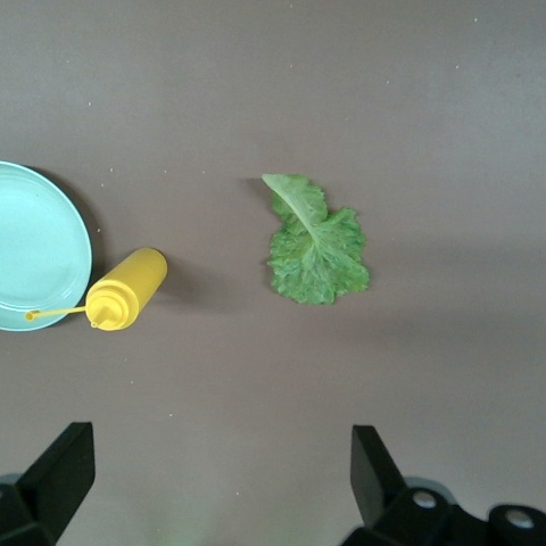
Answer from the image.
[request] so is the leaf left of the tool tip or what
[reply] No.
[request] If the gripper moves 230 mm in the direction it points, is it still short of the leaf, or not?
[reply] Yes.
[request] Does the hand have to go higher or lower in its camera image to point at the leaf?
[reply] Up.
